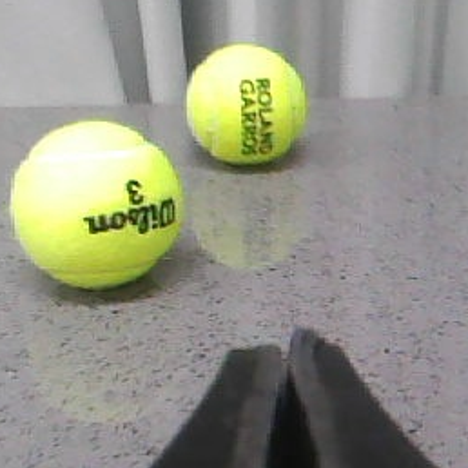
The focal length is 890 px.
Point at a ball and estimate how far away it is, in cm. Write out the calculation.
Pixel: (97, 200)
Edges: (29, 154), (160, 255)
Size in the image = sqrt((160 - 29)^2 + (255 - 154)^2) = 165 px
True size: about 6.4 cm
Depth = focal length * true size / size in the image = 890 * 6.4 / 165 = 34.5 cm
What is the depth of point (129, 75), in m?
0.639
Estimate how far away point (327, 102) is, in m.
0.641
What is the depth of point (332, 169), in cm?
50.7
